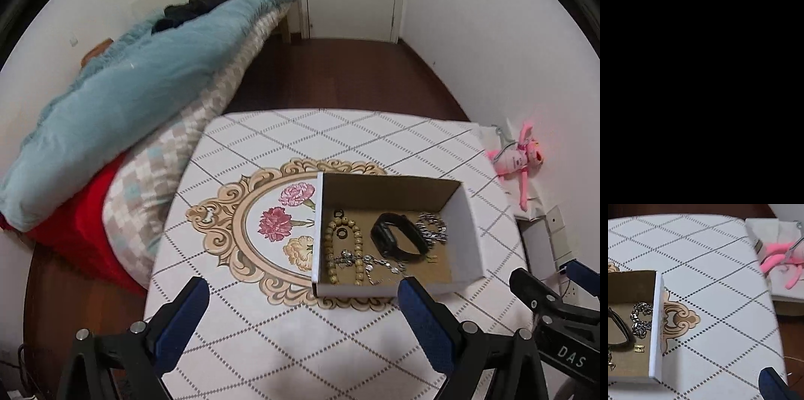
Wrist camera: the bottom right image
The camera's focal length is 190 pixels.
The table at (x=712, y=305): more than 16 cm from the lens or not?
yes
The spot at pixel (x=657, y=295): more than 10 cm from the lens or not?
yes
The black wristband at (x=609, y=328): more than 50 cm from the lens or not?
no
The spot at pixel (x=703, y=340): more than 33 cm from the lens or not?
no
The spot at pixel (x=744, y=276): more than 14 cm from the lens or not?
yes
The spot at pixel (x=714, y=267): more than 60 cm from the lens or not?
no
